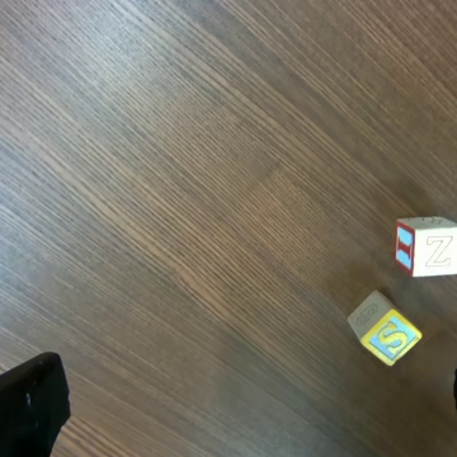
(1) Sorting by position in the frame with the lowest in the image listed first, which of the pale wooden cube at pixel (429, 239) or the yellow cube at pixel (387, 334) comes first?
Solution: the yellow cube
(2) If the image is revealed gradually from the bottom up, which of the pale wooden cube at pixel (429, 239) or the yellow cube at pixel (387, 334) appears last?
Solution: the pale wooden cube
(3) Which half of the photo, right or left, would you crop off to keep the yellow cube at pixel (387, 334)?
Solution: left
